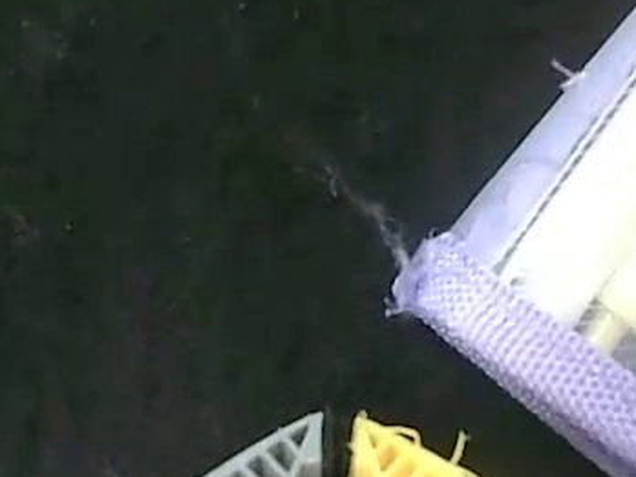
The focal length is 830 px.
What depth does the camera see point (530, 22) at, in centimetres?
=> 14
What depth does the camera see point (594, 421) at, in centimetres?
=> 12
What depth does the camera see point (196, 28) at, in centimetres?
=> 15
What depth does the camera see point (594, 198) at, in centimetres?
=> 14
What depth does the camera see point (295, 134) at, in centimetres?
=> 14
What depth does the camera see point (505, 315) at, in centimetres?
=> 13
